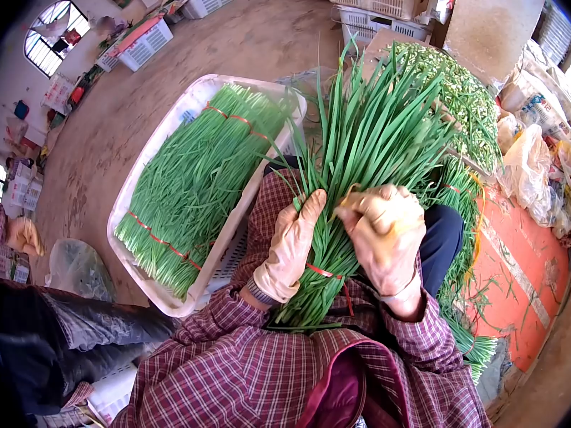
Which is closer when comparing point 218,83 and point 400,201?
point 400,201

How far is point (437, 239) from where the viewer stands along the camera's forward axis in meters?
0.355

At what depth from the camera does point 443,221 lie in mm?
353

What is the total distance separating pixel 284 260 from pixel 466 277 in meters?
0.774

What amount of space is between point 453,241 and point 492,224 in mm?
599

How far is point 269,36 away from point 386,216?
161.7 cm

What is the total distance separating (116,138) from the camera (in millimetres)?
1334

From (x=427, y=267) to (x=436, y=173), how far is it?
0.442 meters

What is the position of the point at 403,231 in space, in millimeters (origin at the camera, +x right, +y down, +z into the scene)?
(108, 16, 181)

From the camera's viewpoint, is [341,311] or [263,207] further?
[263,207]

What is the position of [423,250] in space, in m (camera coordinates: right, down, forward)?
(0.273, 0.073, 0.369)

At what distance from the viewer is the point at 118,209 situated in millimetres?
594

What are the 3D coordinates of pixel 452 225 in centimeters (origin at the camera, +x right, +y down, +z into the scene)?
(32.9, 2.2, 34.2)

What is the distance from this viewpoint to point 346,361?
0.187 metres

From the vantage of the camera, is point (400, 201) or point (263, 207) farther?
point (263, 207)

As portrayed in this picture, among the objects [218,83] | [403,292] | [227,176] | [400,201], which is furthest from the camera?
[218,83]

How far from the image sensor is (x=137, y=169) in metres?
0.622

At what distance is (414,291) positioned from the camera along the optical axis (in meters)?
0.220

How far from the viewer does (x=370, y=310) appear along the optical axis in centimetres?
34.5

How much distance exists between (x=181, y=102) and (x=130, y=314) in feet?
2.493

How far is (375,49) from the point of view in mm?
461

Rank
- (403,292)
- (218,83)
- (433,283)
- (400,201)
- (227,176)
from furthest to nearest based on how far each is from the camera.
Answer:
(218,83), (227,176), (433,283), (403,292), (400,201)

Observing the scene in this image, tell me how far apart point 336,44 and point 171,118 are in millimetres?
1105
